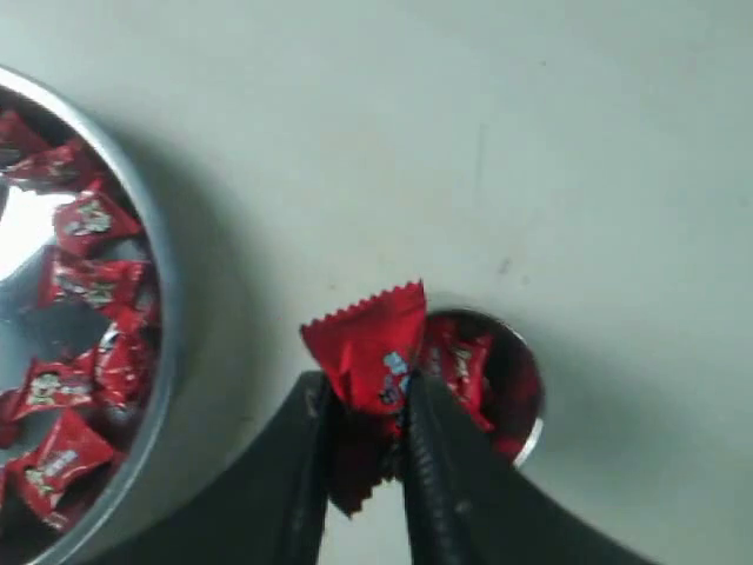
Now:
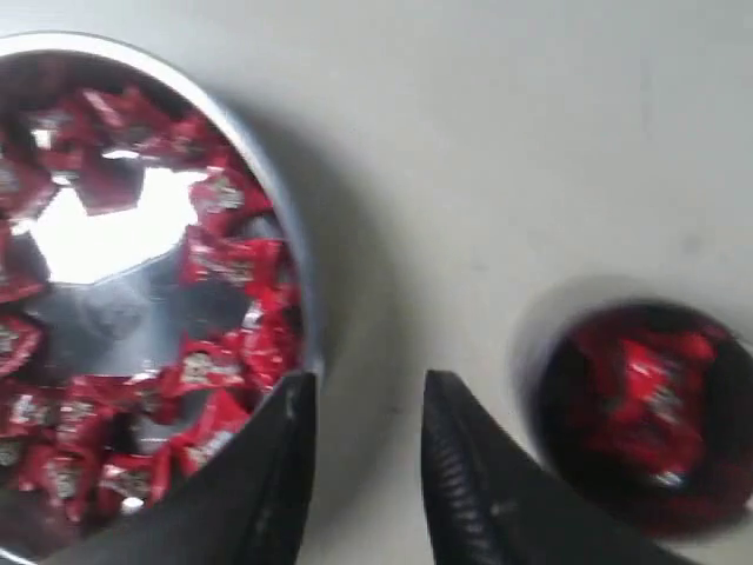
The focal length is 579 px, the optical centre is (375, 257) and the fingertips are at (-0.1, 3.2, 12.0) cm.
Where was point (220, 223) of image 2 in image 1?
[84, 245]
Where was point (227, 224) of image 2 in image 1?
[92, 246]
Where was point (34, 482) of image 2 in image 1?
out of view
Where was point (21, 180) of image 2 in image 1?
out of view
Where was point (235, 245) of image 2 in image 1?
[98, 267]
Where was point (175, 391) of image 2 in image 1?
[18, 414]
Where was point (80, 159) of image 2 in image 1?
out of view
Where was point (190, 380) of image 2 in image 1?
[35, 402]
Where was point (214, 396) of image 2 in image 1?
[61, 416]
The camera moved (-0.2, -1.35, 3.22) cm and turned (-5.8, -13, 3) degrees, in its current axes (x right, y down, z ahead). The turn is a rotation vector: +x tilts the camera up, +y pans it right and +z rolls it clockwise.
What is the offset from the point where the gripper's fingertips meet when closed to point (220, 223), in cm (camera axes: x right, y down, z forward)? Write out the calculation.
Same point in image 1: (84, 245)
Lens distortion: small
Without the rotation = (84, 245) rotated by (5.8, 13, -3) degrees = (231, 200)
Shift in y = 200 − 223 = -23 px
Pixels from centre = 200 − 257 = -57 px
Depth = (focal length × move down − pixels from centre × move ahead) / shift = (579 × (-1.35) − (-57) × 3.22) / (-23) = (-781.65 − (-183.54)) / (-23) = -598.11 / (-23) = 26.0 cm
Right of the camera = (x − centre x) × depth / focal length = (220 − 375) × 26.0 / 579 = -7.0 cm
Down from the camera = (y − centre y) × depth / focal length = (223 − 257) × 26.0 / 579 = -1.5 cm
From the fingertips = (right, down, depth) − fingertips = (-7.0, -1.5, 26.0) − (-0.1, 3.2, 12.0) = (-6.9, -4.7, 14.0) cm
Would closing now pinch that exact spot? no
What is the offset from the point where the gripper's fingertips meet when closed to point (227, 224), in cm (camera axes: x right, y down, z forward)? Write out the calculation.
Same point in image 1: (92, 246)
Lens distortion: small
Without the rotation = (92, 246) rotated by (5.8, 13, -3) degrees = (238, 201)
Shift in y = 201 − 224 = -23 px
Pixels from centre = 201 − 257 = -56 px
Depth = (focal length × move down − pixels from centre × move ahead) / shift = (579 × (-1.35) − (-56) × 3.22) / (-23) = (-781.65 − (-180.32)) / (-23) = -601.33 / (-23) = 26.1 cm
Right of the camera = (x − centre x) × depth / focal length = (227 − 375) × 26.1 / 579 = -6.7 cm
Down from the camera = (y − centre y) × depth / focal length = (224 − 257) × 26.1 / 579 = -1.5 cm
From the fingertips = (right, down, depth) − fingertips = (-6.7, -1.5, 26.1) − (-0.1, 3.2, 12.0) = (-6.6, -4.7, 14.1) cm
Would closing now pinch that exact spot? no
